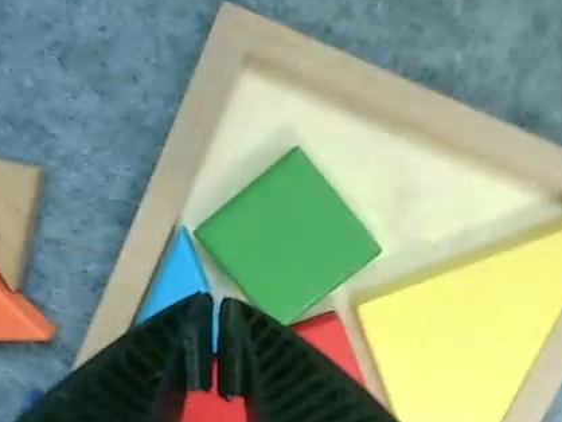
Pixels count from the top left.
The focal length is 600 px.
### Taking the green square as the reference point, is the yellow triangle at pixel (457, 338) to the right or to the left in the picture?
Right

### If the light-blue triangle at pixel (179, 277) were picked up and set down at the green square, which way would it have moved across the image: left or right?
Right

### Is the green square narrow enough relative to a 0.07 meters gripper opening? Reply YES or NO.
YES

